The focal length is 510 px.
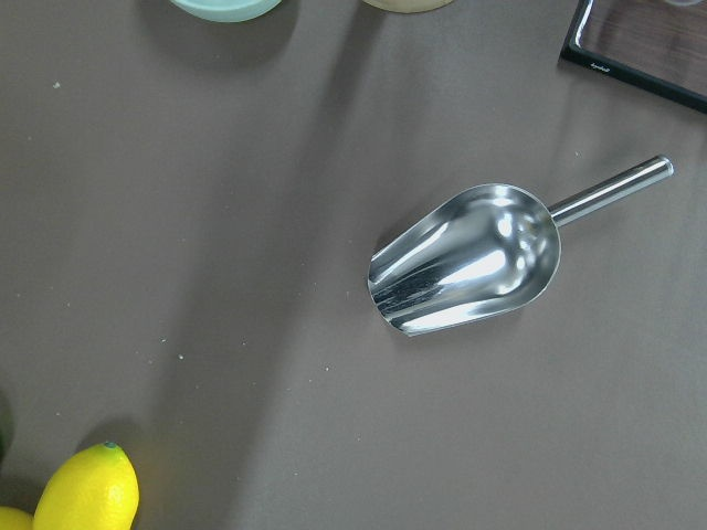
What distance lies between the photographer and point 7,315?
1.344ft

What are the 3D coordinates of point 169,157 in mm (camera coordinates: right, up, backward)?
(-152, 87, -420)

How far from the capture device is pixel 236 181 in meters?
0.42

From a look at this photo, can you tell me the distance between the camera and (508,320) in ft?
1.38

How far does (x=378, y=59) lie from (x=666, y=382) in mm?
360

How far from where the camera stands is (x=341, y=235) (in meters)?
0.42

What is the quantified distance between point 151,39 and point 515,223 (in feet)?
1.09

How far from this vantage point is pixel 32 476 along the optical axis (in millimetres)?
404

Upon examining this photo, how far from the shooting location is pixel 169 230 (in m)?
0.42

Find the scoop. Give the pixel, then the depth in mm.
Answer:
(464, 260), 396 mm

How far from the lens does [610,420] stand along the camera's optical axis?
417 millimetres

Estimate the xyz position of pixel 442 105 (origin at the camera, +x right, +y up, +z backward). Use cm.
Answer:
(7.3, 13.3, -42.9)

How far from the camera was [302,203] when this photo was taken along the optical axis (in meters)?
0.42

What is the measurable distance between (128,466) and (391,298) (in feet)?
0.78

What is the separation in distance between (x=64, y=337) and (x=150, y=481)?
0.14m
